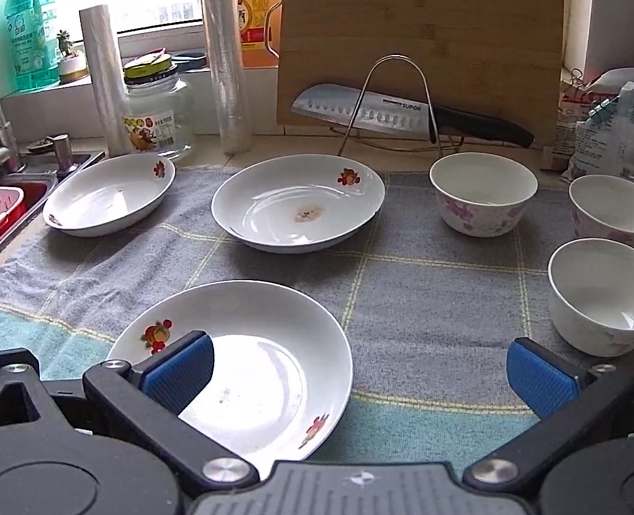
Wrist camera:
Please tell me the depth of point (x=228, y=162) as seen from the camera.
0.619 metres
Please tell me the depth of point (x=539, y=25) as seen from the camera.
0.440 metres
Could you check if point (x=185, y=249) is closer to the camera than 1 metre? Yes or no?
yes
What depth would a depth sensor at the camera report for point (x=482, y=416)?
0.278 metres
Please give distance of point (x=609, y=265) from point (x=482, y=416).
0.172 metres
